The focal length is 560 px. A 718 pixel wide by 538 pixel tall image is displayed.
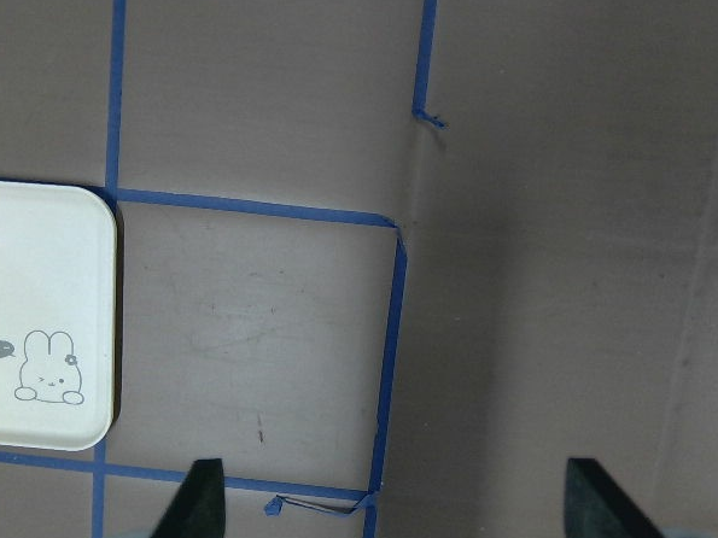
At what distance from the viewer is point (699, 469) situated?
478 millimetres

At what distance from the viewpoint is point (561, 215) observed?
45.0cm

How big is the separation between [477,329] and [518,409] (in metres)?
0.078

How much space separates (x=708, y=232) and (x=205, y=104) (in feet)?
1.363

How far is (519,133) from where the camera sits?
44.2 centimetres

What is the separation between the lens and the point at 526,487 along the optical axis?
0.483 meters

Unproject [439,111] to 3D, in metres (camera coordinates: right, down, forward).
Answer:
(0.064, -0.124, 0.441)

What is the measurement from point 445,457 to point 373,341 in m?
0.119

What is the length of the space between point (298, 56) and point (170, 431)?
33.0cm

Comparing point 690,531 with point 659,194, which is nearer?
point 659,194

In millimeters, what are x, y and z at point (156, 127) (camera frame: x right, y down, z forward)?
(-162, -113, 446)

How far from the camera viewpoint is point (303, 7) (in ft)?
1.418

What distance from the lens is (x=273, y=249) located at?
0.458 meters

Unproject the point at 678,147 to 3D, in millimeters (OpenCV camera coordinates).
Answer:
(252, -96, 442)

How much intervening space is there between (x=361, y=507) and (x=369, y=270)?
209 mm

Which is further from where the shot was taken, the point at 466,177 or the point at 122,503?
the point at 122,503

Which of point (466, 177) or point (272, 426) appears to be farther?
point (272, 426)

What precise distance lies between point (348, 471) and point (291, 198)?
23.8 cm

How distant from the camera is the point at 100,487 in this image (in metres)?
0.491

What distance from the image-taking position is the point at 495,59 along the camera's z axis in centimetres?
43.5

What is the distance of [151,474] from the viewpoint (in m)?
0.488
